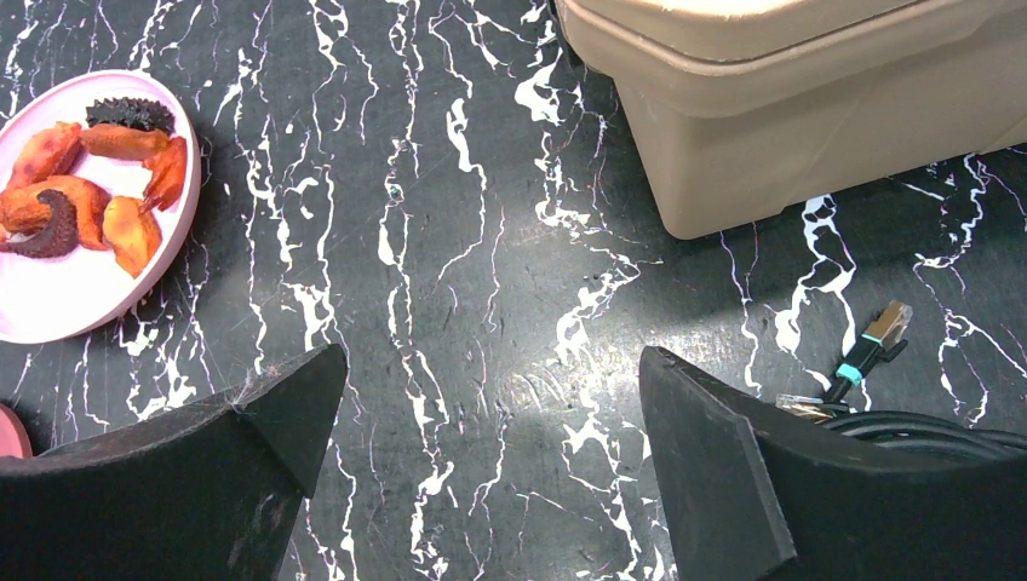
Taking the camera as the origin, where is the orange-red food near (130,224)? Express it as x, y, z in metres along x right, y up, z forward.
-0.254, 0.047, 0.343
